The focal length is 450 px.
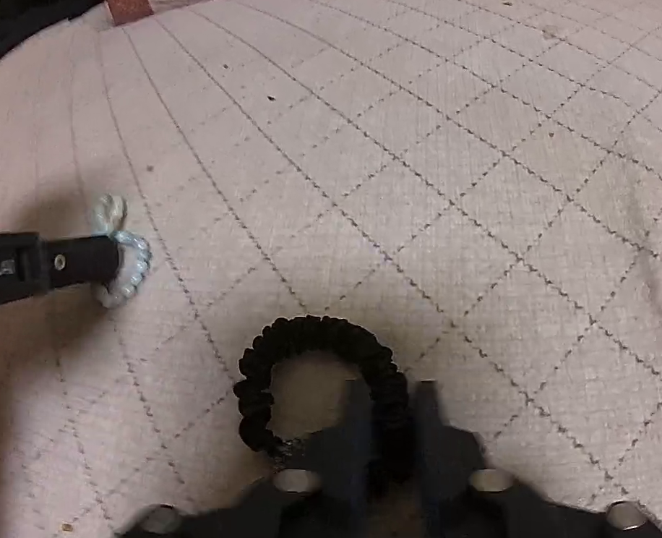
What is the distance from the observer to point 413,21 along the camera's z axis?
0.254 meters

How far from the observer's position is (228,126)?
0.223 meters

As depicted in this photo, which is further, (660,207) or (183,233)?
(183,233)

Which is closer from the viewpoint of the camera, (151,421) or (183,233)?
(151,421)

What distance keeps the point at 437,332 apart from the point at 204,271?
0.093 meters

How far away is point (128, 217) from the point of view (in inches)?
7.99

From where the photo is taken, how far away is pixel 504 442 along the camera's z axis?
0.111 m

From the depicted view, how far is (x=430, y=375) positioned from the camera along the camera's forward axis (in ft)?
0.421

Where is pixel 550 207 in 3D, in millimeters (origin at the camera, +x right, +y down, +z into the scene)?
(81, -23, 151)

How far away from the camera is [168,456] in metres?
0.131

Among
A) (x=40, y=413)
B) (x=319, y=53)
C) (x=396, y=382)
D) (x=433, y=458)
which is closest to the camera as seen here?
(x=433, y=458)

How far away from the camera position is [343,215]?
171 millimetres

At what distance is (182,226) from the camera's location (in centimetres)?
19.0

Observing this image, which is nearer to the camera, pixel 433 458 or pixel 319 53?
pixel 433 458

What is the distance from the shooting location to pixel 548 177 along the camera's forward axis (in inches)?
6.23

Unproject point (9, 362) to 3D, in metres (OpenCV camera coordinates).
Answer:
(-0.157, 0.043, 0.171)

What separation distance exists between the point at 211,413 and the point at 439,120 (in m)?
0.154

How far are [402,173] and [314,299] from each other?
0.065 metres

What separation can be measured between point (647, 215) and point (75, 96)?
40.8 centimetres

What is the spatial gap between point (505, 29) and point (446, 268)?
182 mm

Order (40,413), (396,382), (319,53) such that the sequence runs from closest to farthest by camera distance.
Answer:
(396,382) < (40,413) < (319,53)

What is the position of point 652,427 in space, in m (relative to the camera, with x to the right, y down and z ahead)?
(0.092, 0.046, 0.098)

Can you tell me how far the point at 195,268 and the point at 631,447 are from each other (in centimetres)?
16.7
